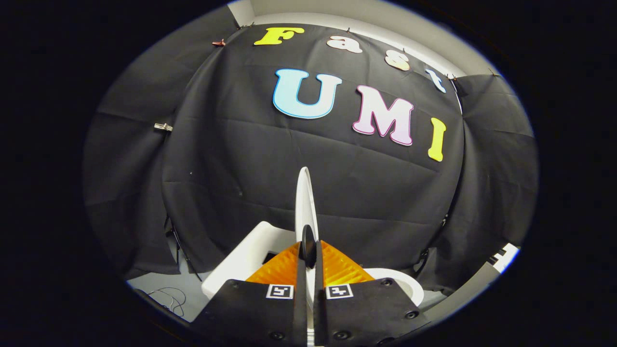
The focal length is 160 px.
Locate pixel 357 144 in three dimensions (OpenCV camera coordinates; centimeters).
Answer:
(23.8, -18.9, 78.7)

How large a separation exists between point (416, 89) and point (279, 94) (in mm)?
976

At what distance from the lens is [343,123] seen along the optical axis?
30.37 inches

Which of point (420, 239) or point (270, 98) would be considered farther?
point (420, 239)

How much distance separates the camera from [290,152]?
0.750 metres

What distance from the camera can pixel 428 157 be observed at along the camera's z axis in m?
0.808

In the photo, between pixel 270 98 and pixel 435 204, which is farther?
pixel 435 204

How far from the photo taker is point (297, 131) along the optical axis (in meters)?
0.744

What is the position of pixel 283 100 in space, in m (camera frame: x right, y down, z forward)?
(-0.155, -0.451, 0.710)

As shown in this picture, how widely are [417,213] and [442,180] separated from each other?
0.343 meters

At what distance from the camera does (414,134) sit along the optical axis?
79.4 centimetres

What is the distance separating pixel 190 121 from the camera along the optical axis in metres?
0.650

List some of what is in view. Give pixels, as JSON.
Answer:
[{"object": "bowl", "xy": [402, 282]}, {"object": "raised lid", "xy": [305, 202]}]

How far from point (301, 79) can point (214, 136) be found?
0.598m

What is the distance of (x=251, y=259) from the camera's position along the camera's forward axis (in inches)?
12.47

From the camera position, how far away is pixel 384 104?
2.546 ft

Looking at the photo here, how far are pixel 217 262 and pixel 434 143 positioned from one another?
1786mm
